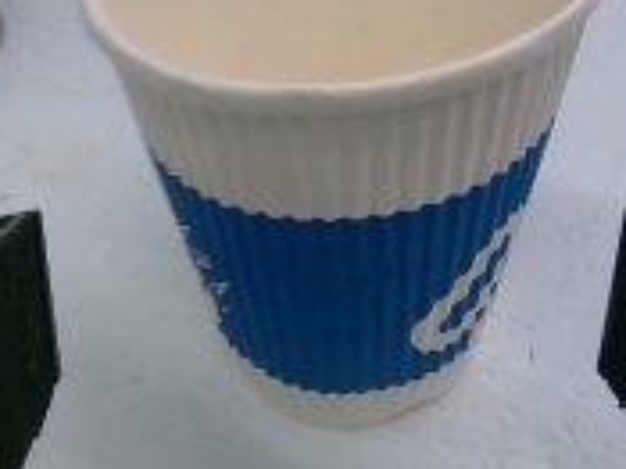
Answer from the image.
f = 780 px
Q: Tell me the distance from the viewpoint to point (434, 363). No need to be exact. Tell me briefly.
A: I'd say 6 inches.
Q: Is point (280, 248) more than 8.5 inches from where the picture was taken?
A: No
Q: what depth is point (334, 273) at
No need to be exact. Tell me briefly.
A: I'd say 5 inches.
